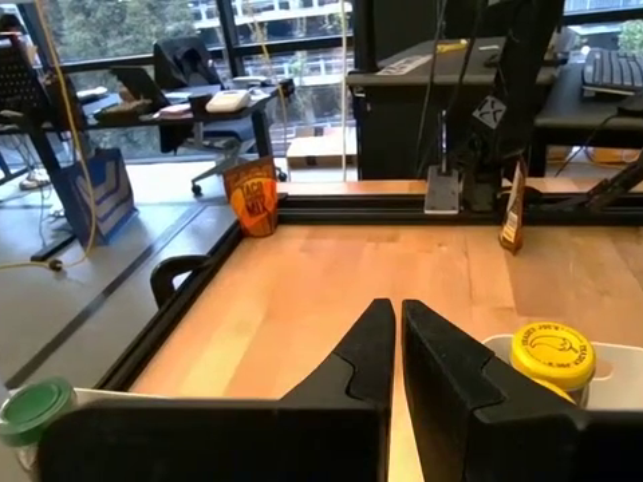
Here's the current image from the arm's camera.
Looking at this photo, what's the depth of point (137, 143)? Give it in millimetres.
3404 millimetres
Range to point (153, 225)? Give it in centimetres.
287.9 centimetres
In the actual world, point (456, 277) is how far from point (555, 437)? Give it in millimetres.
512 millimetres
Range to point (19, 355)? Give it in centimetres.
189.7 centimetres
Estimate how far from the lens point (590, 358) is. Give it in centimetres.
25.0 centimetres
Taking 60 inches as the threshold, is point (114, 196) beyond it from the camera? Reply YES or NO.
YES
